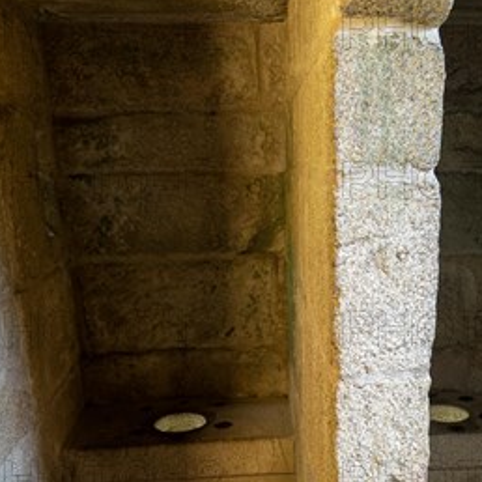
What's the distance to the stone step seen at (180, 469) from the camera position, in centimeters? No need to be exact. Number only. 328
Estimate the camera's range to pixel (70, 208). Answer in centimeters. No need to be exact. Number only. 337
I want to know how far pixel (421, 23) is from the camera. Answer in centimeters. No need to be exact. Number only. 185
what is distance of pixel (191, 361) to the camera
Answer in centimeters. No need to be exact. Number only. 360
